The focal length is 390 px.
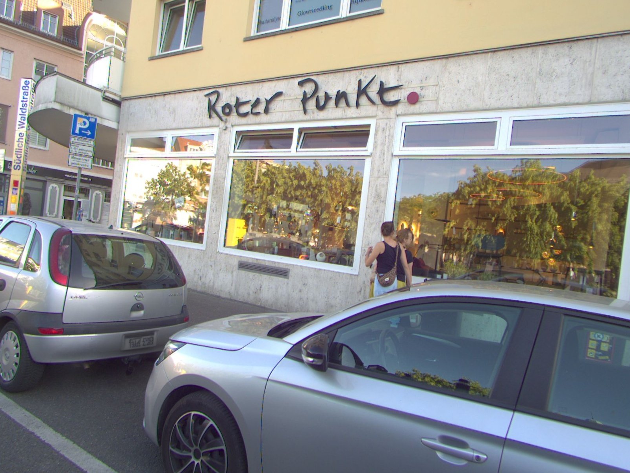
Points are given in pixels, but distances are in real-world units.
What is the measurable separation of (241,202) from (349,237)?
16.6 metres

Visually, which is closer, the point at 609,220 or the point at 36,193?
the point at 609,220

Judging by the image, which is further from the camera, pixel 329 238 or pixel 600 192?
pixel 329 238

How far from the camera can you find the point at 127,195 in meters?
10.1

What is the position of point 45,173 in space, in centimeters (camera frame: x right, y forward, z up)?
(-1643, 2356, 367)

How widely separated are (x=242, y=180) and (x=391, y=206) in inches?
144

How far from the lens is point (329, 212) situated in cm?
1220

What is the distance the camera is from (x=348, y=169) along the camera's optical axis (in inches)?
508

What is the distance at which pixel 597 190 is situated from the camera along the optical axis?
391 inches

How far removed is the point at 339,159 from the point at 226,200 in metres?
2.72

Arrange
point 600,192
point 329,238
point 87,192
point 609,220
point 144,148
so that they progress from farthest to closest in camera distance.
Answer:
point 87,192 > point 329,238 > point 144,148 > point 600,192 > point 609,220

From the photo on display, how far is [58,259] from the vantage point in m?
3.30

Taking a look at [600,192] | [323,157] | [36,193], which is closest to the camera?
[323,157]

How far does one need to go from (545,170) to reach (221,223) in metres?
6.03

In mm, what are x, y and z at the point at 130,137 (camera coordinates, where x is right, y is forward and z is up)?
(-4742, 9996, 2444)

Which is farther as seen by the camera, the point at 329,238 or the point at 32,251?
the point at 329,238

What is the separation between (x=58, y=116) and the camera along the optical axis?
31.8ft

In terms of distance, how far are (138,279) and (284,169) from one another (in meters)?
11.9

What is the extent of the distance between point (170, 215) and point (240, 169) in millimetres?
2336

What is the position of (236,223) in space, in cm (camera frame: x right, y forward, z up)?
(-173, 859, 27)

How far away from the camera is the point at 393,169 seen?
21.1ft

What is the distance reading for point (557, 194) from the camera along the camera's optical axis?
1242cm

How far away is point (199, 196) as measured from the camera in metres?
15.9
